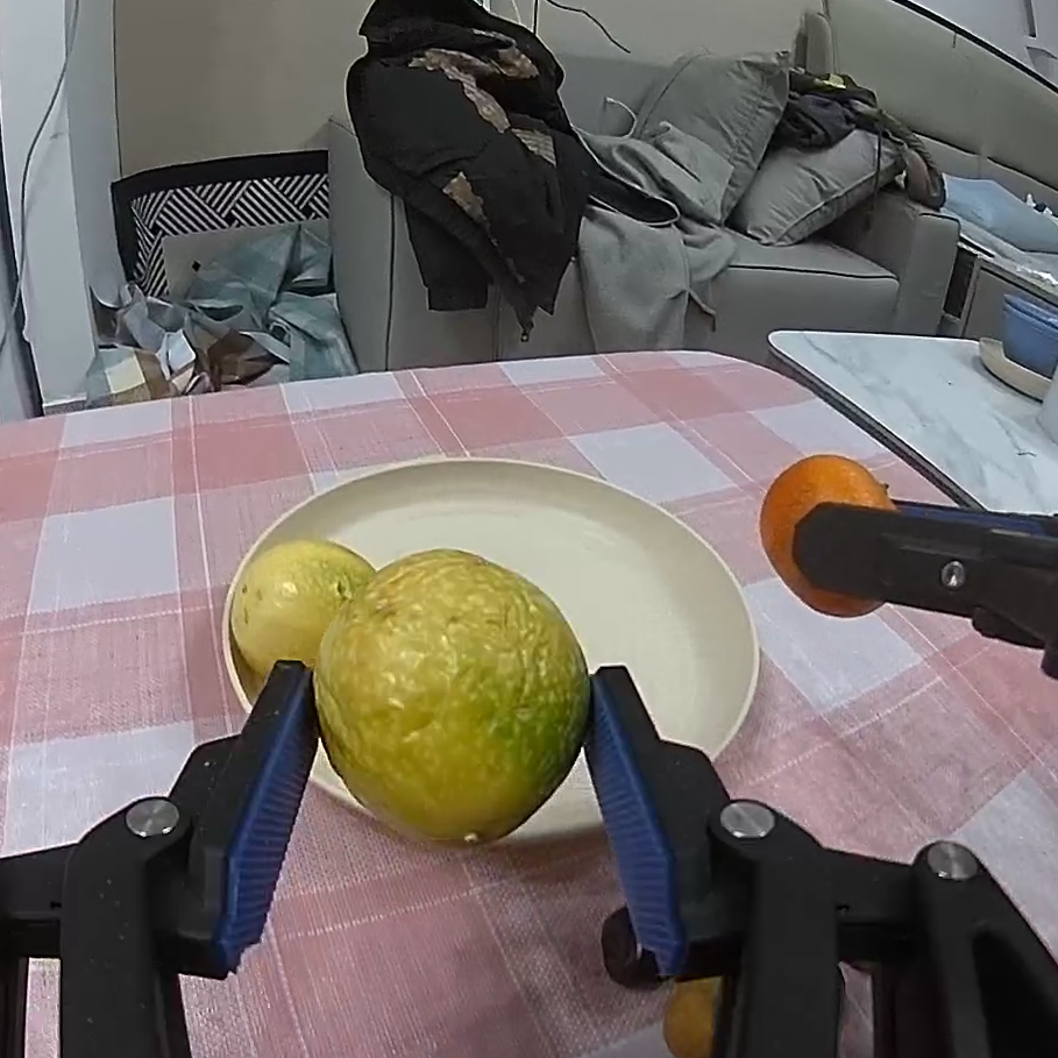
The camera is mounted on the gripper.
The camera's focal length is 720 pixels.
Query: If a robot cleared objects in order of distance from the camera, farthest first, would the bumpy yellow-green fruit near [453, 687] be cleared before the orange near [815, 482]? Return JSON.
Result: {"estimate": "no"}
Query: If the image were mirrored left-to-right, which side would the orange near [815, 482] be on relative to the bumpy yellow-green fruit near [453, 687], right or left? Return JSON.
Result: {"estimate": "left"}
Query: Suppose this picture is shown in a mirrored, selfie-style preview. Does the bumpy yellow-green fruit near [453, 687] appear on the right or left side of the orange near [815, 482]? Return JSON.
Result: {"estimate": "right"}
